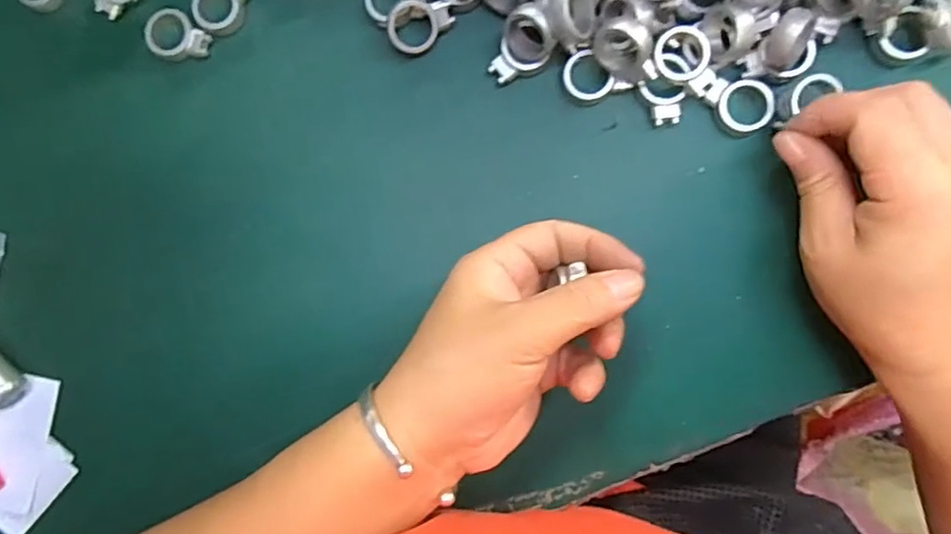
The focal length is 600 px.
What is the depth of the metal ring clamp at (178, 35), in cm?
32.7
